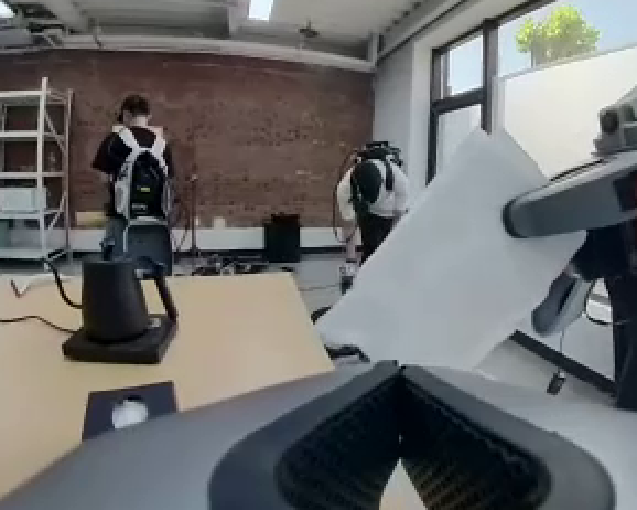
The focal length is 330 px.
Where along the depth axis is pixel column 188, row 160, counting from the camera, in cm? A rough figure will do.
approximately 381 centimeters
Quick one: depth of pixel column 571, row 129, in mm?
approximately 1664 millimeters
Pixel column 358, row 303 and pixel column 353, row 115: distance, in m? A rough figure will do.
approximately 4.32 meters
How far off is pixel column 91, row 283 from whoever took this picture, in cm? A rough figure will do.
approximately 59 centimeters
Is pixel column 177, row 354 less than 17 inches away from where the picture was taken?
no
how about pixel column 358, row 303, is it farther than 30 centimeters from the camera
no
